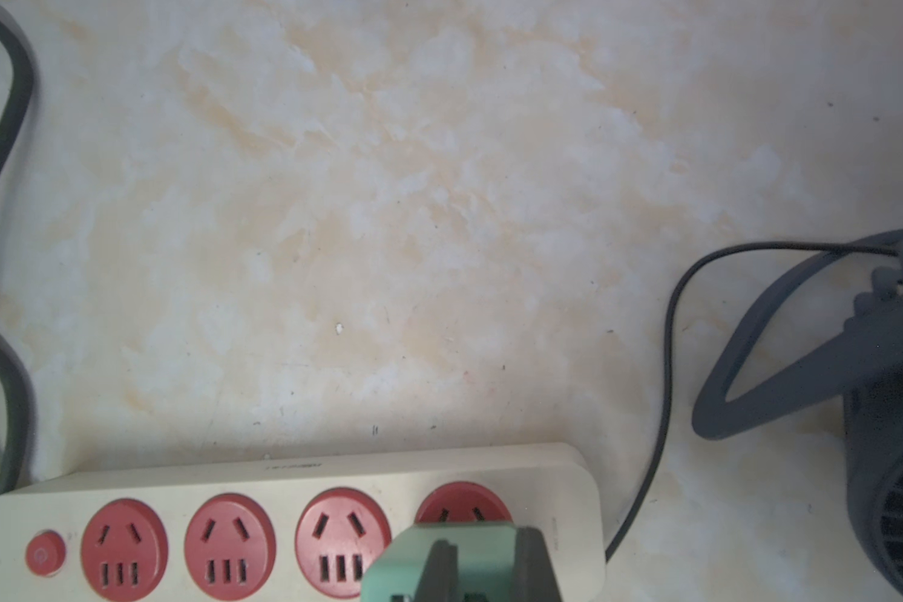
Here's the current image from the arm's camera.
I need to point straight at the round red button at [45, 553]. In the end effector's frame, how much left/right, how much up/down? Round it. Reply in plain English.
The gripper should go 16 cm to the left and 5 cm down.
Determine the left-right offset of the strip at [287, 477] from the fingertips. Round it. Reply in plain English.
About 6 cm to the left, I think.
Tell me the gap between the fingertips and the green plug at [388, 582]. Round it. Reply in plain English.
2 cm.
